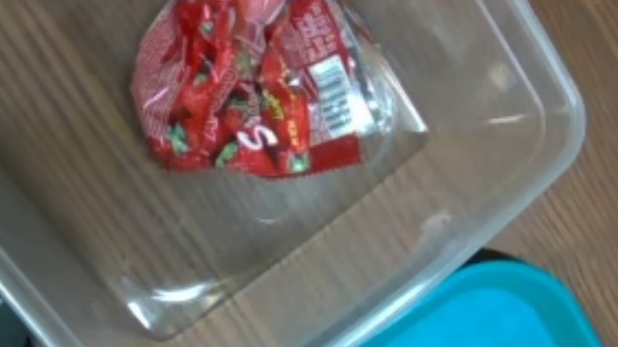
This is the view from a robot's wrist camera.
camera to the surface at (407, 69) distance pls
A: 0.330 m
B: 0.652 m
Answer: A
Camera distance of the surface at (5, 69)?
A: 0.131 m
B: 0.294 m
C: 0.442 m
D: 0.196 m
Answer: B
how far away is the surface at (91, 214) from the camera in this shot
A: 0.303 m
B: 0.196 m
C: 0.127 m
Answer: A
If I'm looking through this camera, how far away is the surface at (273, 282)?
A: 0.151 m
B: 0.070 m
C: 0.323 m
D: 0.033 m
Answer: C
